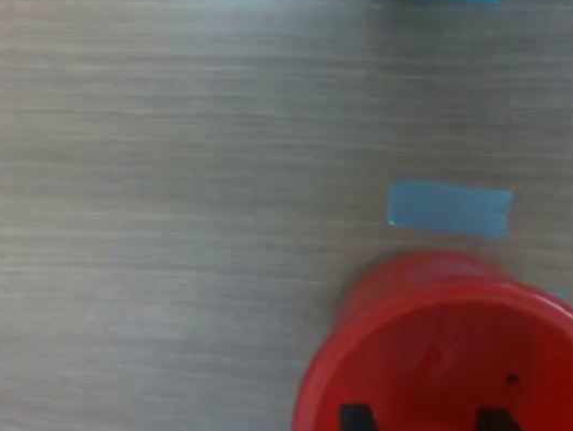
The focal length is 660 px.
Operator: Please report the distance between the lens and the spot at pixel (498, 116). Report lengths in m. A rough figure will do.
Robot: 0.24 meters.
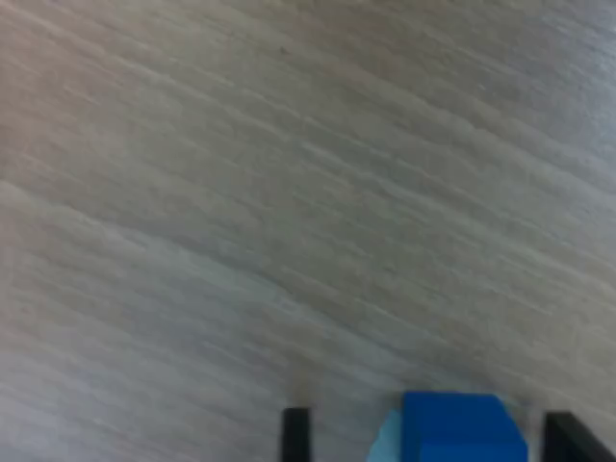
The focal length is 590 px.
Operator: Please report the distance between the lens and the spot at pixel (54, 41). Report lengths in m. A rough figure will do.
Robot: 0.15 meters.
